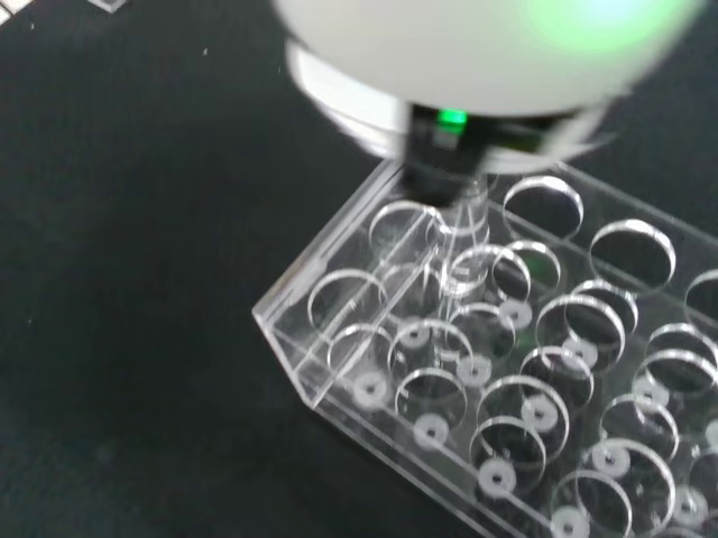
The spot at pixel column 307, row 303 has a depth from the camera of 17.2 cm.
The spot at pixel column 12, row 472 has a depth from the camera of 22.4 cm.
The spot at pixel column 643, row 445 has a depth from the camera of 20.9 cm.
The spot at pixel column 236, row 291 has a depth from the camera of 24.8 cm.
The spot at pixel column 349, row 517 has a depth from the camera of 20.9 cm.
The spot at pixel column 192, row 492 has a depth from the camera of 21.6 cm.
